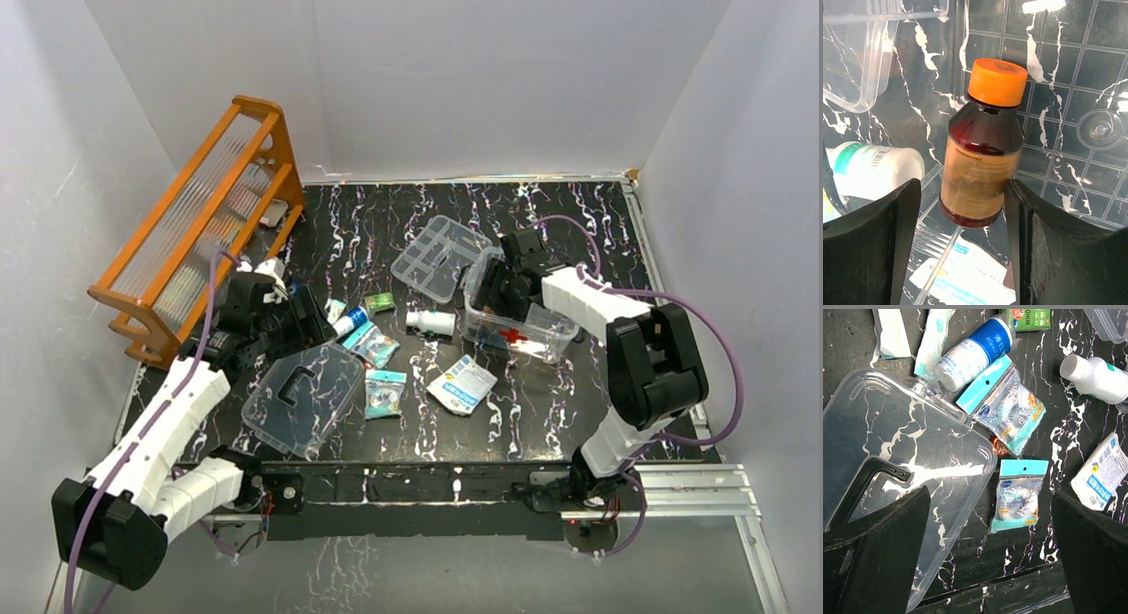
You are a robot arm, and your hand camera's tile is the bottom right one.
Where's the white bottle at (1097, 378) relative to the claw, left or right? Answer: Looks like right.
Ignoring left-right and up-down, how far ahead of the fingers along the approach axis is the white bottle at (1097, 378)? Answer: Still 19.0 cm.
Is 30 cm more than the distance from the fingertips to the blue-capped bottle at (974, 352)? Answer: Yes.
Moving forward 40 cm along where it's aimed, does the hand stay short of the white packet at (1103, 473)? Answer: No.
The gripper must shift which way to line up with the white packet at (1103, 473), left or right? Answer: Right for the white packet at (1103, 473).
